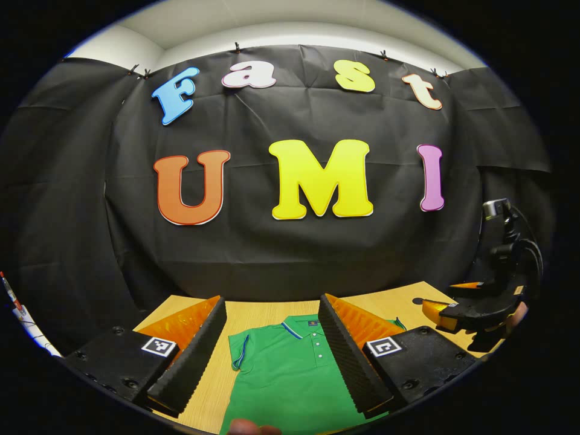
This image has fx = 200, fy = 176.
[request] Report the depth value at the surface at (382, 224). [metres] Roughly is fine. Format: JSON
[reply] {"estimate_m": 0.57}
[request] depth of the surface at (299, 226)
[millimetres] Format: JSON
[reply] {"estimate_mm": 559}
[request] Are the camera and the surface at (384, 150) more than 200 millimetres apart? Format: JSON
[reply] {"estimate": true}
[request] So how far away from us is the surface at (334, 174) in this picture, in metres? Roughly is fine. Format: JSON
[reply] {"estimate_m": 0.54}
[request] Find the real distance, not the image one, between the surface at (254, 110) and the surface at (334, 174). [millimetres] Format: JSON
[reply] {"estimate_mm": 330}
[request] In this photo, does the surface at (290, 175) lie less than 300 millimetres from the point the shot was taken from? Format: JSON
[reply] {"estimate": false}
